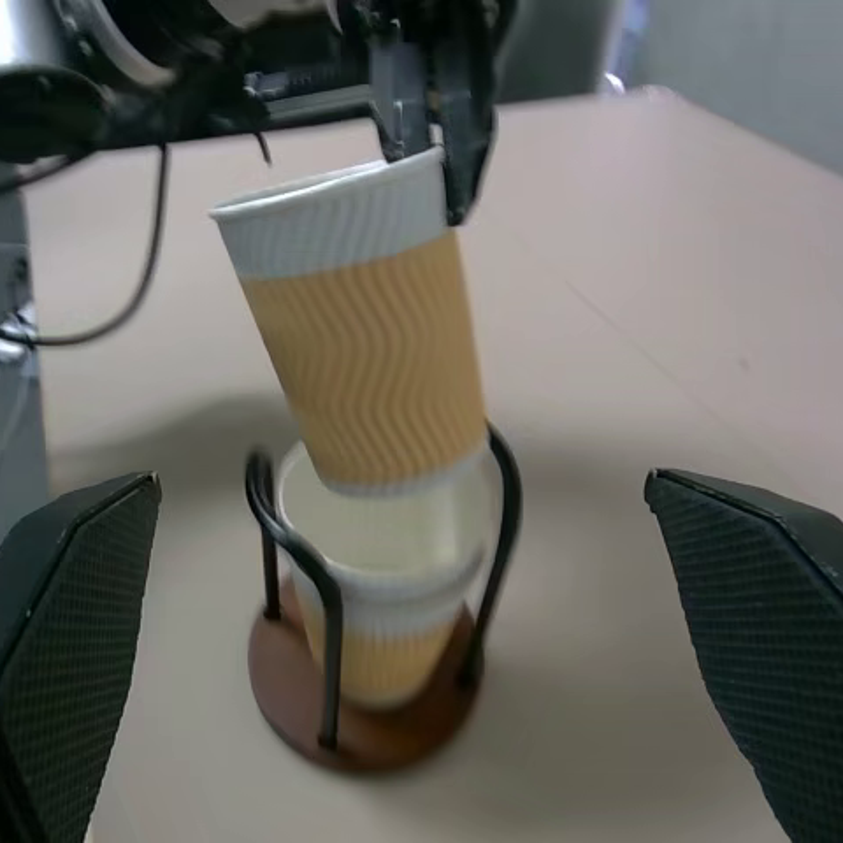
From the camera's viewpoint, the closer of the cup @ (346, 259) and the holder is the cup.
The real-world width of the cup @ (346, 259) is close to 2.2 inches.
Going straight from the cup @ (346, 259) to the holder @ (292, 689) covers 7.7 inches.
